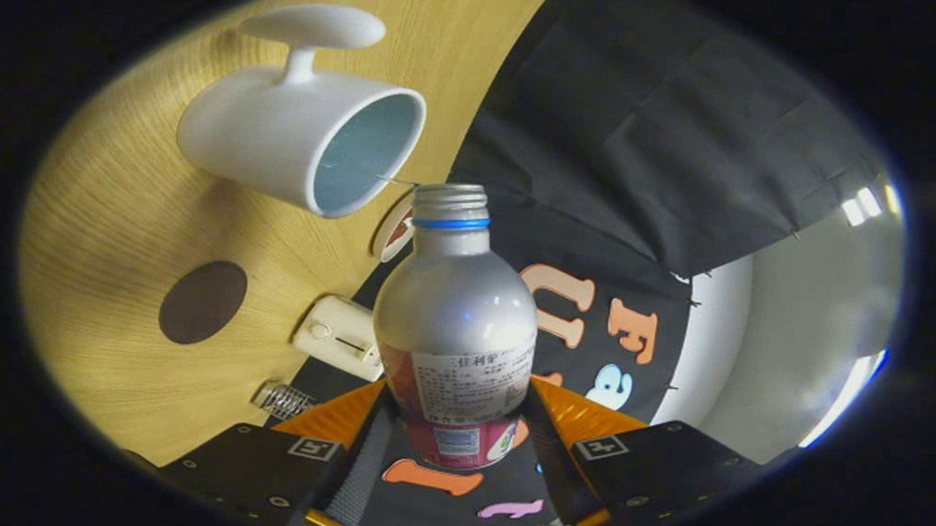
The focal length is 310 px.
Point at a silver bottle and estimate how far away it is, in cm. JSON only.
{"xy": [454, 310], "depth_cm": 9.6}
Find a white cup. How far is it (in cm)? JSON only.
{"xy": [288, 124], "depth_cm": 7.7}
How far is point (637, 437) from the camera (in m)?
0.071
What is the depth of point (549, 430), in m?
0.095
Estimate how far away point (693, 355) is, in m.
1.163
